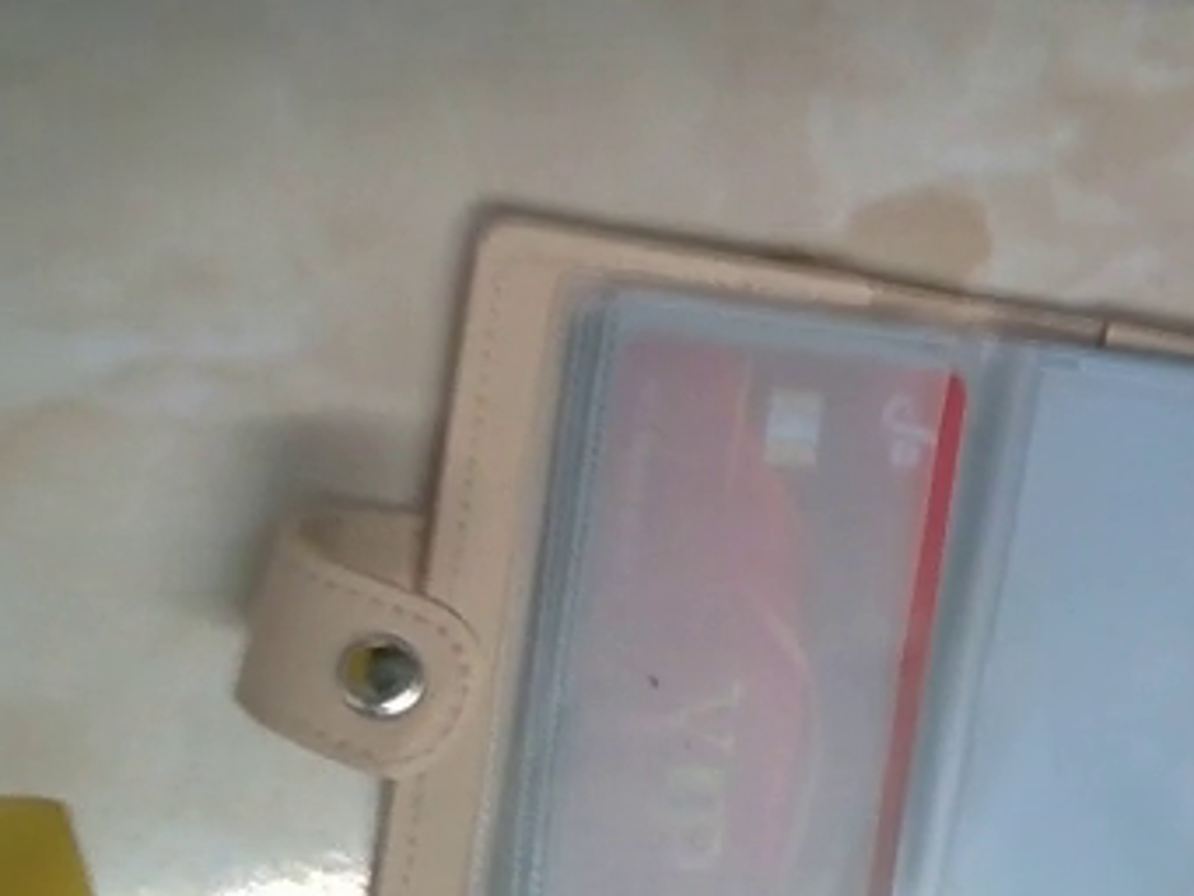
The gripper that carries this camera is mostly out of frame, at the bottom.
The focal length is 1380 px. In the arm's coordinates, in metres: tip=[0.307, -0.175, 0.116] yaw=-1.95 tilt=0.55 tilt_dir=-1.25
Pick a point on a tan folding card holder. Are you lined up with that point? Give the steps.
Tan folding card holder: at (439, 649)
Going straight down, the gripper lands at: (439, 556)
Gap right in the picture ≈ -0.005 m
Gap up in the picture ≈ -0.006 m
Picture right, in the arm's axes = (cos(yaw), sin(yaw)) = (cos(-1.95), sin(-1.95)) = (-0.370, -0.929)
Picture up, in the arm's axes = (-sin(yaw), cos(yaw)) = (0.929, -0.370)
Move = gap right × picture right + gap up × picture up = -0.005 × (-0.370, -0.929) + (-0.006) × (0.929, -0.370) = (-0.004, 0.007) m
Goal = tip + move = (0.307, -0.175) + (-0.004, 0.007) = (0.303, -0.168) m
Distance to move = √((-0.004)² + 0.007²) = 0.008 m
Lined up (within 0.02 m)? 0.008 < 0.02, so yes
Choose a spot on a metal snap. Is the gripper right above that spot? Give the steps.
Metal snap: at (376, 673)
Going straight down, the gripper lands at: (439, 556)
Gap right in the picture ≈ -0.012 m
Gap up in the picture ≈ -0.009 m
Picture right, in the arm's axes = (cos(yaw), sin(yaw)) = (cos(-1.95), sin(-1.95)) = (-0.370, -0.929)
Picture up, in the arm's axes = (-sin(yaw), cos(yaw)) = (0.929, -0.370)
Move = gap right × picture right + gap up × picture up = -0.012 × (-0.370, -0.929) + (-0.009) × (0.929, -0.370) = (-0.004, 0.014) m
Goal = tip + move = (0.307, -0.175) + (-0.004, 0.014) = (0.303, -0.161) m
Distance to move = √((-0.004)² + 0.014²) = 0.015 m
Lined up (within 0.02 m)? 0.015 < 0.02, so yes
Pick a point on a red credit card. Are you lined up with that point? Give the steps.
Red credit card: at (765, 488)
Going straight down, the gripper lands at: (439, 556)
Gap right in the picture ≈ 0.045 m
Gap up in the picture ≈ 0.006 m
Picture right, in the arm's axes = (cos(yaw), sin(yaw)) = (cos(-1.95), sin(-1.95)) = (-0.370, -0.929)
Picture up, in the arm's axes = (-sin(yaw), cos(yaw)) = (0.929, -0.370)
Move = gap right × picture right + gap up × picture up = 0.045 × (-0.370, -0.929) + 0.006 × (0.929, -0.370) = (-0.011, -0.044) m
Goal = tip + move = (0.307, -0.175) + (-0.011, -0.044) = (0.296, -0.219) m
Distance to move = √((-0.011)² + (-0.044)²) = 0.045 m
Lined up (within 0.02 m)? 0.045 ≥ 0.02, so no
